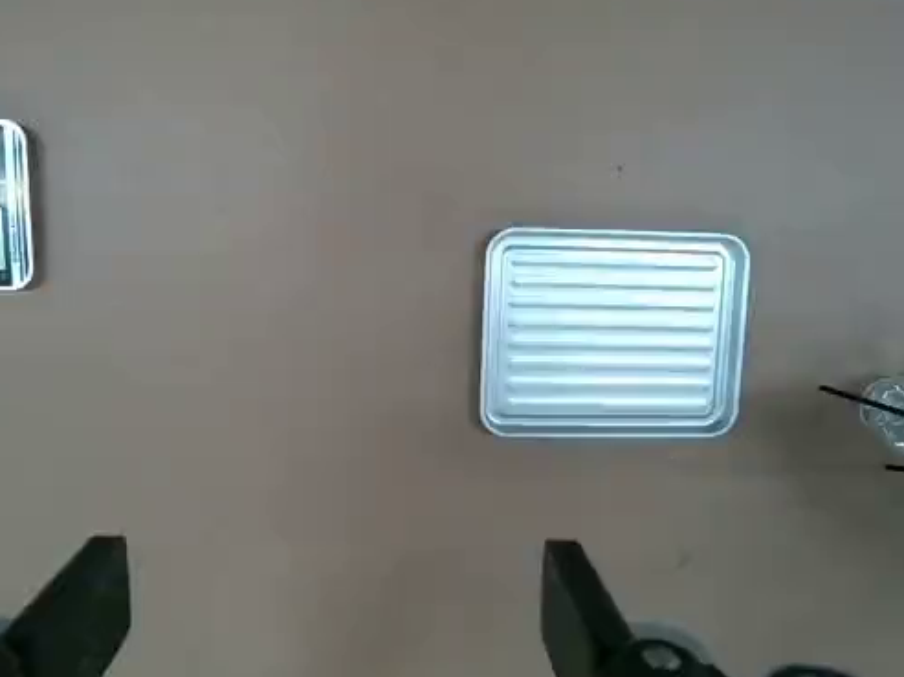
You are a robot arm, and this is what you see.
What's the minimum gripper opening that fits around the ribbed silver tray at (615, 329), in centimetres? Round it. 26 cm or so.
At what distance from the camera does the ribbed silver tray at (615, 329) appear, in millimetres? I'd estimate 686 mm.
